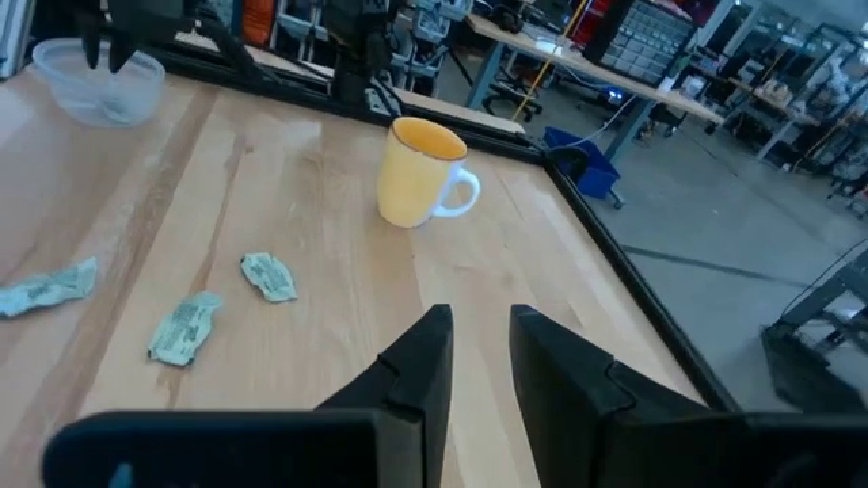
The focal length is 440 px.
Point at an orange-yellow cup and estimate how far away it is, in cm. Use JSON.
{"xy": [423, 170], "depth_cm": 44.5}
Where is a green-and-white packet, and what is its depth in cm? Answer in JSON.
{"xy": [44, 290], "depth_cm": 28.7}
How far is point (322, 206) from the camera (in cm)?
48.2
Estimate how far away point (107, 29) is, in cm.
42.2
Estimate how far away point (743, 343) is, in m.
2.32
